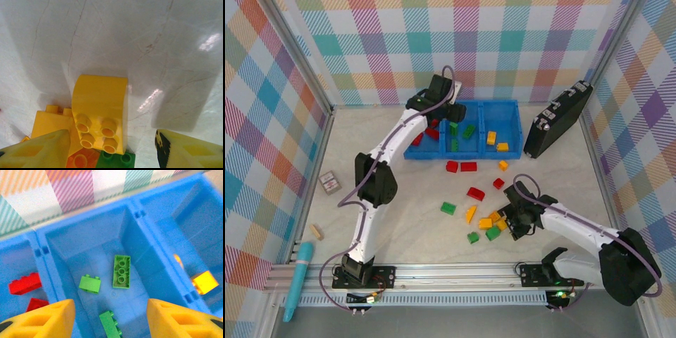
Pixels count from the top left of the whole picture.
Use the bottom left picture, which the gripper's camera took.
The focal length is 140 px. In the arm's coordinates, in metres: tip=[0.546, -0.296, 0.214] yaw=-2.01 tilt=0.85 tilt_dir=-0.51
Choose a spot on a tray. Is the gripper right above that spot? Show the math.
Tray: pixel (130, 219)
Going straight down, the gripper lands at: (102, 309)
Gap right in the image ≈ 0.040 m
Gap up in the image ≈ 0.135 m
Image right, in the arm's axes = (cos(yaw), sin(yaw)) = (cos(-2.01), sin(-2.01)) = (-0.425, -0.905)
Image up, in the arm's axes = (-sin(yaw), cos(yaw)) = (0.905, -0.425)
Move = gap right · image right + gap up · image up = 0.040 · (-0.425, -0.905) + 0.135 · (0.905, -0.425) = (0.105, -0.094) m
New position = tip + move = (0.546, -0.296) + (0.105, -0.094) = (0.651, -0.390) m
Length of the move = √(0.105² + (-0.094)²) = 0.141 m
Lined up (within 0.02 m)? 0.141 ≥ 0.02, so no
